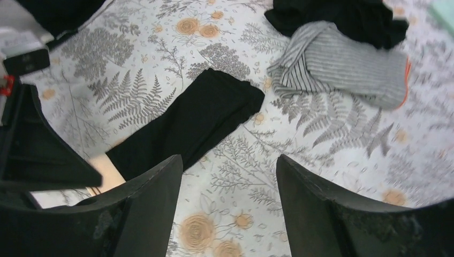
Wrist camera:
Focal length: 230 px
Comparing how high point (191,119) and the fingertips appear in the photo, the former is higher.
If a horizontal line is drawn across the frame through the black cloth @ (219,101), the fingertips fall below it.
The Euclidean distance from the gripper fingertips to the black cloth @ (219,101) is 169 mm.
